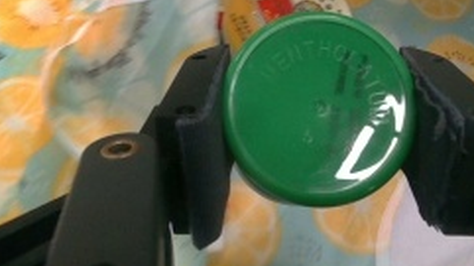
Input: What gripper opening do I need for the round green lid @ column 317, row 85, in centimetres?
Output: 3.5 centimetres
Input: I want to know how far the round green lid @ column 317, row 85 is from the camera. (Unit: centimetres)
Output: 7.8 centimetres
